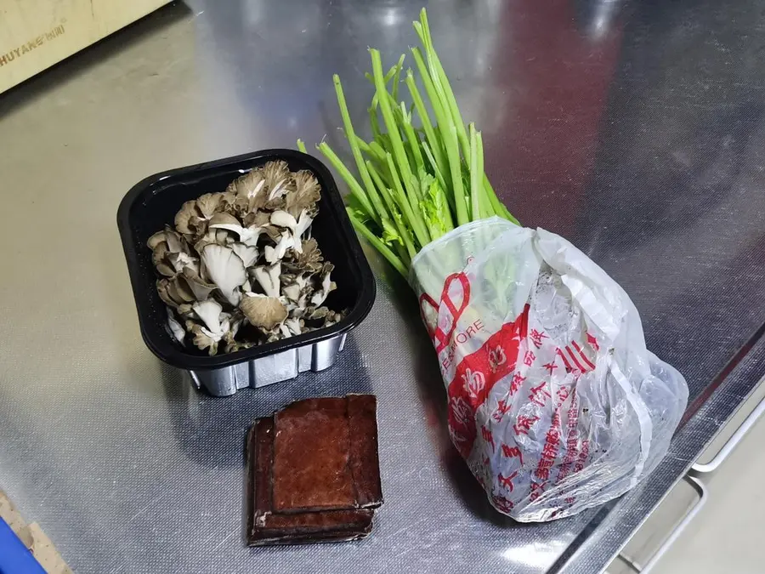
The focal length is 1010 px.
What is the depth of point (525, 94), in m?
0.919
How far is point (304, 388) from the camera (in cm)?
70.2
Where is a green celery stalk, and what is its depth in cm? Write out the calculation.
Pixel: (393, 127)
Opposite edges: (371, 48), (423, 244)
Size in pixels = sqrt((423 - 371)^2 + (244 - 48)^2) = 203 px
Actual size: about 14.7 cm
Distance = focal length * actual size / size in pixels = 1010 * 14.7 / 203 = 73.1 cm
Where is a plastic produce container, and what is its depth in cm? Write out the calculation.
Pixel: (268, 356)
Opposite edges: (120, 206), (344, 333)
Size in pixels = sqrt((344 - 120)^2 + (333 - 206)^2) = 257 px
Actual size: about 17.0 cm
Distance = focal length * actual size / size in pixels = 1010 * 17.0 / 257 = 66.8 cm
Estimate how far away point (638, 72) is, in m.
0.945
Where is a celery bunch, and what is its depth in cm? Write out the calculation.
Pixel: (412, 161)
Opposite edges: (407, 276), (422, 8)
Size in pixels = sqrt((422 - 407)^2 + (276 - 8)^2) = 268 px
Actual size: about 19.6 cm
Distance = focal length * actual size / size in pixels = 1010 * 19.6 / 268 = 73.9 cm
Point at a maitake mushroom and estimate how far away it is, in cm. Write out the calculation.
Pixel: (246, 264)
Opposite edges: (179, 343), (315, 177)
Size in pixels = sqrt((315 - 179)^2 + (343 - 177)^2) = 215 px
Actual size: about 13.6 cm
Distance = focal length * actual size / size in pixels = 1010 * 13.6 / 215 = 63.9 cm
